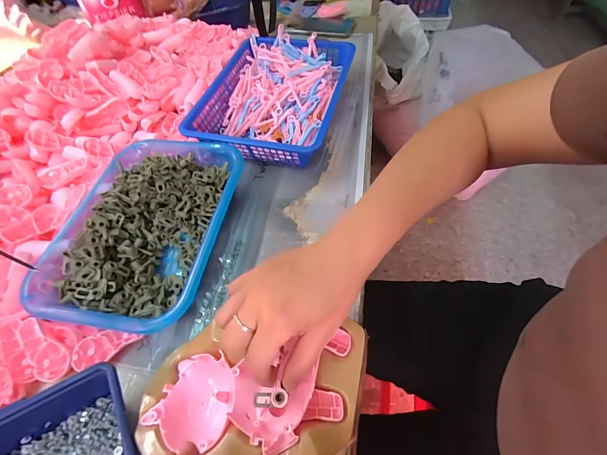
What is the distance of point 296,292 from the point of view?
8.38 inches

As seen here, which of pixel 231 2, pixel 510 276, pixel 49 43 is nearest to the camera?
pixel 49 43

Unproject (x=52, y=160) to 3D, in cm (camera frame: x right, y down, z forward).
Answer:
(-37.4, -10.0, 45.0)

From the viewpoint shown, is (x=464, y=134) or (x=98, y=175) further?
(x=98, y=175)

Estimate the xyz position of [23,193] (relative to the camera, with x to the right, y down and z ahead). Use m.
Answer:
(-0.354, -0.043, 0.383)

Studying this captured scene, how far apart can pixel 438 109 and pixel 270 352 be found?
3.954 feet

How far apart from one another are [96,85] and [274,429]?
549 mm

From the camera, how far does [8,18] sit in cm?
59.3

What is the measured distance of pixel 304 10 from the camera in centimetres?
74.3

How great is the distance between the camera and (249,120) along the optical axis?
513 mm

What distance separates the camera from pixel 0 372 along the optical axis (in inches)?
11.36

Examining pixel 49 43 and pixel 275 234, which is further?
pixel 49 43

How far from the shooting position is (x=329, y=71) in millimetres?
524

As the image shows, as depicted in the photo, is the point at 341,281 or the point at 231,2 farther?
the point at 231,2

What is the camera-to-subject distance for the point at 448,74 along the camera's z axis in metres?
1.086

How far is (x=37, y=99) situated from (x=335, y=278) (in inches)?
20.53

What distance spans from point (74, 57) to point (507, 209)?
140.9 cm

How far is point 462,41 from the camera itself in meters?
0.948

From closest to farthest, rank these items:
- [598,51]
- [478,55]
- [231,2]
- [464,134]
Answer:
[598,51], [464,134], [231,2], [478,55]

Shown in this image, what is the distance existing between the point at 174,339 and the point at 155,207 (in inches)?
6.73

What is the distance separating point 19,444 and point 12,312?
12.9 centimetres

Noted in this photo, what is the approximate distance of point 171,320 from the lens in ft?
0.930

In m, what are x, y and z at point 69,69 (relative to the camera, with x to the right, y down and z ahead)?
(-0.379, -0.257, 0.491)
